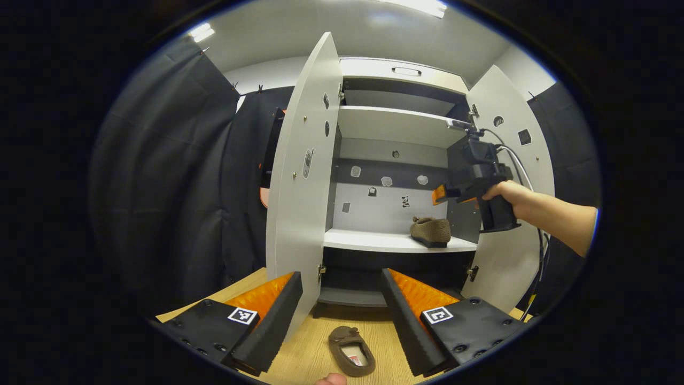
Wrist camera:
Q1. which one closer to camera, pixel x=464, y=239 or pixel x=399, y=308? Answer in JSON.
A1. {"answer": "pixel x=399, y=308"}

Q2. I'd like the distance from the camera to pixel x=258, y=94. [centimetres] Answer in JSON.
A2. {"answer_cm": 98.6}

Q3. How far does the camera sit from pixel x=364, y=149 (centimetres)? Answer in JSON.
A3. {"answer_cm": 71.1}

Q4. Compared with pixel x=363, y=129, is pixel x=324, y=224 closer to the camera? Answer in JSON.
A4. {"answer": true}

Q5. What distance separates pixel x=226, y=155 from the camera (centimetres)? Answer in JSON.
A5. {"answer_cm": 85.6}

